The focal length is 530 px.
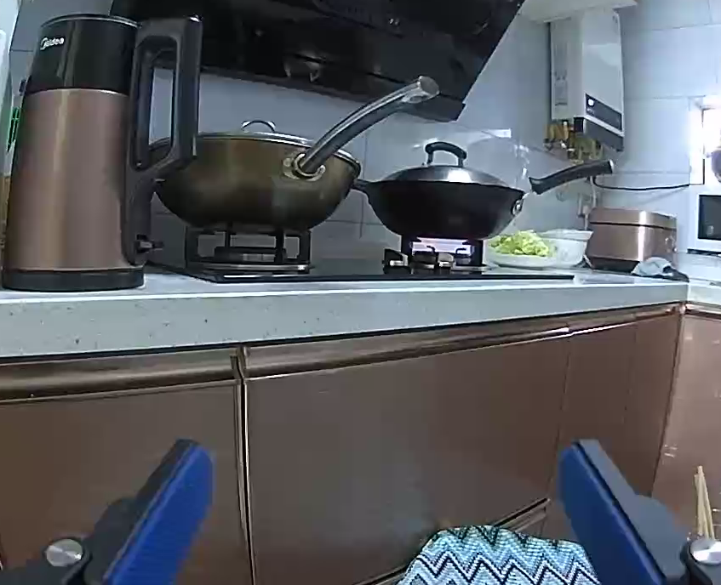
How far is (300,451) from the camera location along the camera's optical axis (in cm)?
51.3

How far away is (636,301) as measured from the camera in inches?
37.06

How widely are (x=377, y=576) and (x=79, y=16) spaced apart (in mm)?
720

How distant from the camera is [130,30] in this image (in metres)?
0.415

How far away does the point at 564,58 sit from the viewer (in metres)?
1.549

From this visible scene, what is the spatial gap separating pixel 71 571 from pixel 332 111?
117.4 cm

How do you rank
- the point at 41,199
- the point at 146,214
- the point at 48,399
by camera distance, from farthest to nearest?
the point at 146,214 → the point at 41,199 → the point at 48,399

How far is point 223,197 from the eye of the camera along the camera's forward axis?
26.41 inches

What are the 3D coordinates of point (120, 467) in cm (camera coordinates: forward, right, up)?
(40.1, -21.0, -15.0)

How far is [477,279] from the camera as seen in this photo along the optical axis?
77.7 cm

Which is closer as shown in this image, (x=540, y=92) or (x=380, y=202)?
(x=380, y=202)

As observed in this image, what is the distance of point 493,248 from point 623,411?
57.1 centimetres

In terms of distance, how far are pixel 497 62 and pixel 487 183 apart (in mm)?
788

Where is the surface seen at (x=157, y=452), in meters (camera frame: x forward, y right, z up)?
(0.421, -0.181, -0.140)

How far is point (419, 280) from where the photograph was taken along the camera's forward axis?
0.688 meters

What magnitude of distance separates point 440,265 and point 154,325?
0.682m

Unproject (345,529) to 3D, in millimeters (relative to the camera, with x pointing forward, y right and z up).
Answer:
(561, -20, -274)

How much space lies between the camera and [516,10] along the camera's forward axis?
1.090 m

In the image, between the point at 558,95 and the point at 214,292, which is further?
the point at 558,95

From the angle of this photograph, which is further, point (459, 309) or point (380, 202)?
point (380, 202)

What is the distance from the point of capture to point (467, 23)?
106.0cm

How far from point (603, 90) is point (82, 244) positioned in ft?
5.705

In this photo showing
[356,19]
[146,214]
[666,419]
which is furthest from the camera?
[666,419]
